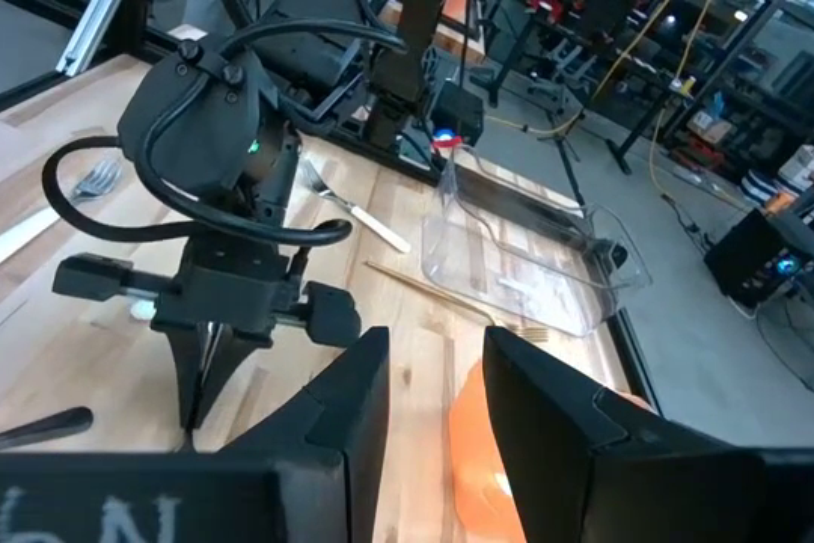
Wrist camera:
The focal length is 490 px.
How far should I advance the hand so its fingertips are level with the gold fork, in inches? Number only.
16.1

